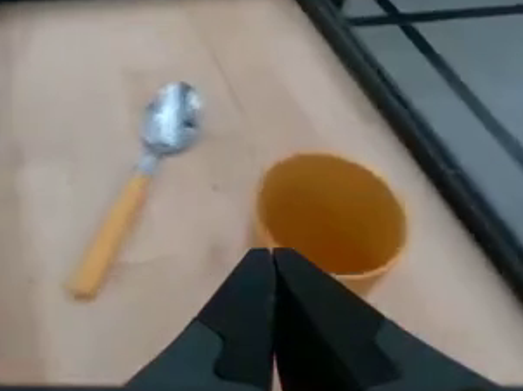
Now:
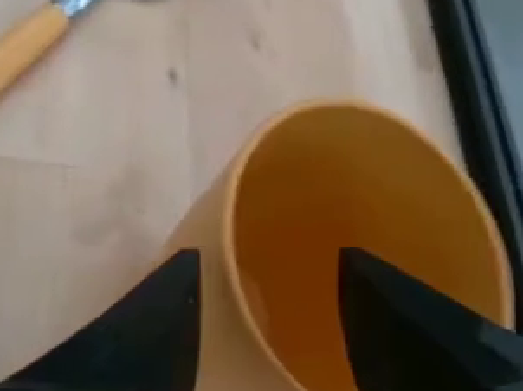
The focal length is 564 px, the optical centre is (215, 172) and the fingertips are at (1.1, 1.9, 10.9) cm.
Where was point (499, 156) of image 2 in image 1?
[435, 155]
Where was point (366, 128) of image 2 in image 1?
[311, 165]
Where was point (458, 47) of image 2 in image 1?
[384, 100]
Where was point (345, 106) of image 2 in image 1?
[295, 156]
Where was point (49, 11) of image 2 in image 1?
[133, 177]
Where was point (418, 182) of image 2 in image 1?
[349, 186]
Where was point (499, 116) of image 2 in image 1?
[426, 131]
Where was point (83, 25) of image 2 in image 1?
[154, 178]
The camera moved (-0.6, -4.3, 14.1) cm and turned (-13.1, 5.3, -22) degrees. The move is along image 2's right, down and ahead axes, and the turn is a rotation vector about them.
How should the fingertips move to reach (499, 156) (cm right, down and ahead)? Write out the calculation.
Match in image 1: (435, 155)
Lens distortion: small
With the camera's turn undone = (435, 155) rotated by (13.1, -5.3, 22) degrees = (396, 103)
Disparity in x = 396 - 499 = -103 px
Pixels from centre = 396 - 215 = 181 px
Depth = (focal length * move right - pixels from centre * move ahead) / disparity = (564 * (-0.6) - 181 * 14.1) / (-103) = (-338.4 - 2552.1) / (-103) = -2890.5 / (-103) = 28.1 cm
Right of the camera ≈ 14.3 cm
Down from the camera ≈ -0.8 cm
From the fingertips = (right, down, depth) - fingertips = (14.3, -0.8, 28.1) - (1.1, 1.9, 10.9) = (13.2, -2.7, 17.2) cm
Between the fingers? no
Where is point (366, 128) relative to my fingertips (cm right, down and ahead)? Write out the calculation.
Match in image 1: (311, 165)
Lens distortion: small
With the camera's turn undone = (311, 165) rotated by (13.1, -5.3, 22) degrees = (281, 65)
Disparity in x = 281 - 366 = -85 px
Pixels from centre = 281 - 215 = 66 px
Depth = (focal length * move right - pixels from centre * move ahead) / disparity = (564 * (-0.6) - 66 * 14.1) / (-85) = (-338.4 - 930.6) / (-85) = -1269 / (-85) = 14.9 cm
Right of the camera = (x - centre x) * depth / focal length = (366 - 215) * 14.9 / 564 = 4.0 cm
Down from the camera = (y - centre y) * depth / focal length = (128 - 172) * 14.9 / 564 = -1.2 cm
From the fingertips = (right, down, depth) - fingertips = (4.0, -1.2, 14.9) - (1.1, 1.9, 10.9) = (2.9, -3.1, 4.0) cm
Between the fingers? no
